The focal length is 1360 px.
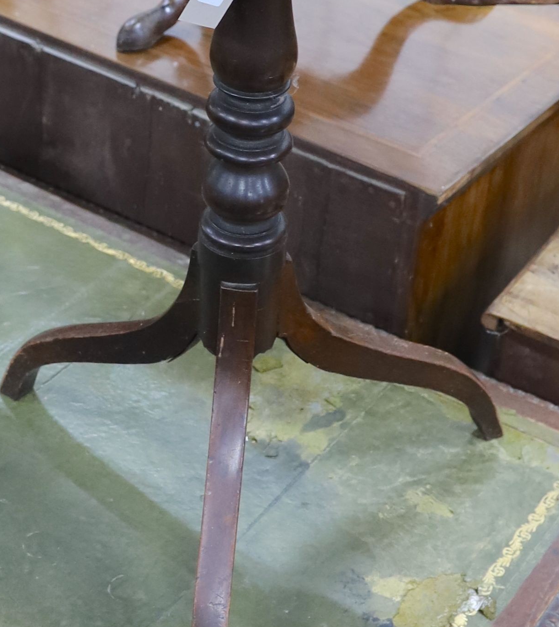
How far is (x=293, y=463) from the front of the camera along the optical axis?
155 centimetres

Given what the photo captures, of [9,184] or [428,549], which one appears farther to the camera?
[9,184]

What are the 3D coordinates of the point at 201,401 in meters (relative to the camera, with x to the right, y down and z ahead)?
(-0.09, 0.10, 1.62)

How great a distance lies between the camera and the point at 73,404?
1596 mm

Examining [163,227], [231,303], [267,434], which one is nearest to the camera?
[231,303]

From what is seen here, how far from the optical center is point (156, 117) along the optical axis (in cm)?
180

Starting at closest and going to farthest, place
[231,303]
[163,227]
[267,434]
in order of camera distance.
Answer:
[231,303]
[267,434]
[163,227]

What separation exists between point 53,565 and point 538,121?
0.85 m

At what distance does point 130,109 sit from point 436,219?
1.50 ft

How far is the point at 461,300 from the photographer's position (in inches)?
71.8

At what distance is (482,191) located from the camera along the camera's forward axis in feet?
5.66

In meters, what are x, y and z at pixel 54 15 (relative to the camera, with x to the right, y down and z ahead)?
(-0.32, -0.42, 1.90)

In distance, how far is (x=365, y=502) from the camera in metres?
1.51

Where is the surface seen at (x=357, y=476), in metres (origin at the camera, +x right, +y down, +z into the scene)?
(0.09, 0.18, 1.54)

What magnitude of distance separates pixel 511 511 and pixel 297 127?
54cm

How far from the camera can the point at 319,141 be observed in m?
1.66

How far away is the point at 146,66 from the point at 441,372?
2.00 feet

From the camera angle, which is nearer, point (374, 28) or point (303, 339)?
point (303, 339)

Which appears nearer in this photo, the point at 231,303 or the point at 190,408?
the point at 231,303

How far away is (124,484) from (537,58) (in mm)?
852

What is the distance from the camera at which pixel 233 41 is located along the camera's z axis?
115cm

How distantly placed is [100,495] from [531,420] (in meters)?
0.52

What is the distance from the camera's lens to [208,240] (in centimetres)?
128
